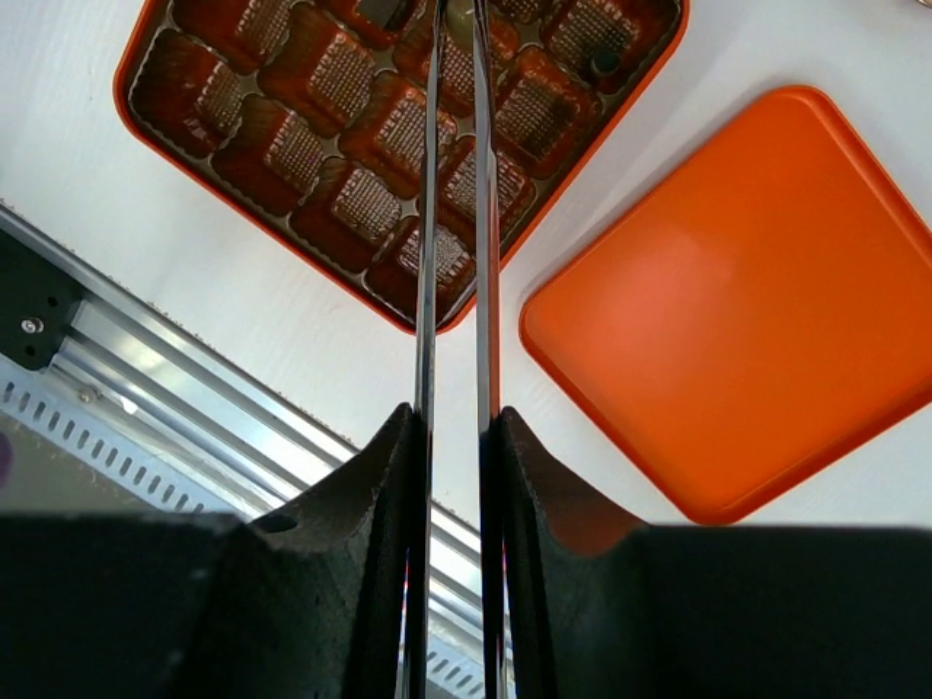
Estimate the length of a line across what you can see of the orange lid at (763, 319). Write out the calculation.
Actual size ≈ 18.8 cm
Opposite edges: (618, 445), (903, 198)
Size in the image = √((903 − 618)² + (445 − 198)²) = 377 px
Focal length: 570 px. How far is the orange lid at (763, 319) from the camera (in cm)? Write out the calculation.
Depth = focal length × actual size ÷ size in the image = 570 × 18.8 ÷ 377 = 28.4 cm
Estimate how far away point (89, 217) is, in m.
0.324
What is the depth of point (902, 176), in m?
0.271
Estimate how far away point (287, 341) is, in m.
0.340
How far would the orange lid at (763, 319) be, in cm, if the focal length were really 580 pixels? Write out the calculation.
Depth = focal length × actual size ÷ size in the image = 580 × 18.8 ÷ 377 = 28.9 cm
